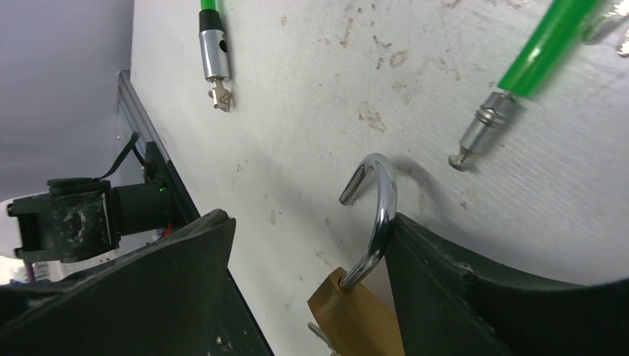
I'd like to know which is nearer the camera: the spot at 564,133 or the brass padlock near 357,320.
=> the spot at 564,133
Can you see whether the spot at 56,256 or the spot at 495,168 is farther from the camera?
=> the spot at 56,256
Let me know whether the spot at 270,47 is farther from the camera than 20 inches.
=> no
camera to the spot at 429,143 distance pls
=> 5.9 inches
